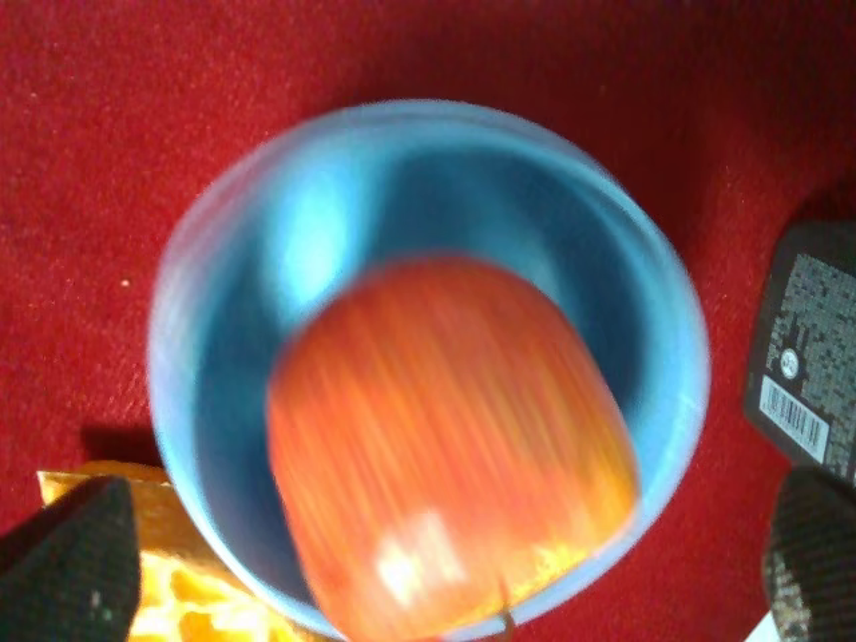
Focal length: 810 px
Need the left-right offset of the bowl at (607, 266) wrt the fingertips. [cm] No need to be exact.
4 centimetres right
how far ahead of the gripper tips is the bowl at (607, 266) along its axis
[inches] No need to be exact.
3 inches
